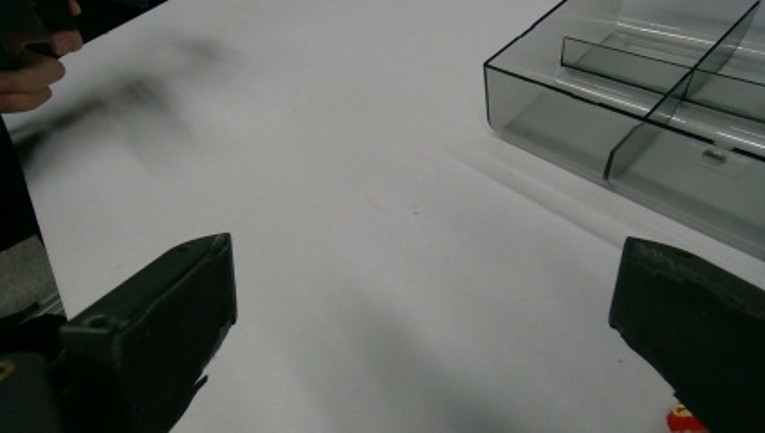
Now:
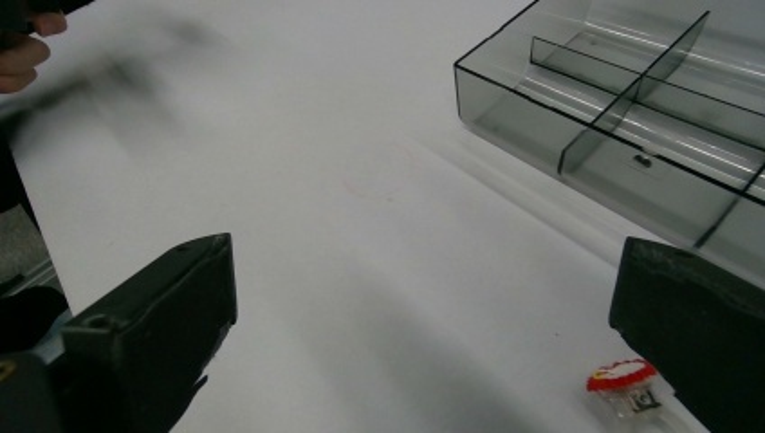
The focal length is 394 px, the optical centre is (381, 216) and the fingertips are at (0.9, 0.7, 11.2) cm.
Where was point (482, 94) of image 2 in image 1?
[515, 96]
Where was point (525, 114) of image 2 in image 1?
[564, 115]
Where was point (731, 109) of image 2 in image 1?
out of view
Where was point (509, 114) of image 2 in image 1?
[545, 117]
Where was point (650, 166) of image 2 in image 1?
[724, 163]
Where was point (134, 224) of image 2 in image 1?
[144, 242]
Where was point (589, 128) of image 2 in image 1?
[644, 123]
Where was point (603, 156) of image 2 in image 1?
[660, 155]
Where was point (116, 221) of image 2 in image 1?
[125, 238]
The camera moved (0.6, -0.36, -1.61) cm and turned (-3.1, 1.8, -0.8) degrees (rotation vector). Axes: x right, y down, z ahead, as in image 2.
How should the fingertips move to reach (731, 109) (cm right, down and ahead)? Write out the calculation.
Match in image 1: out of view, so can't triangulate
Estimated depth ≈ 18.7 cm
Right of the camera ≈ 16.8 cm
Down from the camera ≈ -5.1 cm
From the fingertips = (right, down, depth) − fingertips = (16.8, -5.1, 18.7) − (0.9, 0.7, 11.2) = (15.9, -5.8, 7.5) cm
If I closed now, would that point be between the fingertips? no
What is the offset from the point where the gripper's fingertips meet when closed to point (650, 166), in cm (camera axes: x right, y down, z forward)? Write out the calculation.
Match in image 1: (724, 163)
Lens distortion: small
Corrected for the turn = (724, 163) rotated by (3.1, -1.8, 0.8) degrees = (706, 147)
Disparity in x = 706 − 650 = 56 px
Pixels from centre = 706 − 381 = 325 px
Depth = (focal length × move right − pixels from centre × move ahead) ÷ disparity = (394 × 0.6 − 325 × (-1.61)) ÷ 56 = (236.4 − (-523.25)) ÷ 56 = 759.65 ÷ 56 = 13.6 cm
Right of the camera = (x − centre x) × depth ÷ focal length = (650 − 381) × 13.6 ÷ 394 = 9.3 cm
Down from the camera = (y − centre y) × depth ÷ focal length = (166 − 216) × 13.6 ÷ 394 = -1.7 cm
From the fingertips = (right, down, depth) − fingertips = (9.3, -1.7, 13.6) − (0.9, 0.7, 11.2) = (8.4, -2.4, 2.4) cm
If I closed now, would that point be between the fingertips? no
